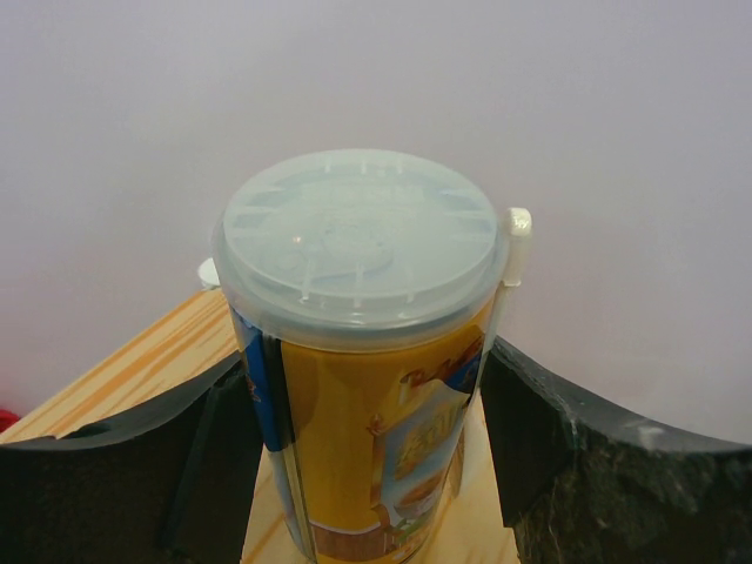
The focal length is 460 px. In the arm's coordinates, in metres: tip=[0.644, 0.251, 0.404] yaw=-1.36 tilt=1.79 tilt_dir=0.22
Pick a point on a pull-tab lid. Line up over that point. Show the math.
Pull-tab lid: at (343, 246)
Where the gripper would land: (378, 344)
Error right in the picture: about -0.006 m
Error up in the picture: about -0.034 m (measured in the arm's xy plane; from this camera angle, the point appears above the landing spot)
Picture right, in the arm's axes = (cos(yaw), sin(yaw)) = (cos(-1.36), sin(-1.36)) = (0.209, -0.978)
Picture up, in the arm's axes = (-sin(yaw), cos(yaw)) = (0.978, 0.209)
Move = error right * picture right + error up * picture up = -0.006 * (0.209, -0.978) + (-0.034) * (0.978, 0.209) = (-0.035, -0.001) m
New position = tip + move = (0.644, 0.251) + (-0.035, -0.001) = (0.609, 0.250) m
Length of the move = sqrt((-0.035)^2 + (-0.001)^2) = 0.035 m
Lined up before the move (within 0.02 m)? 0.035 >= 0.02, so no
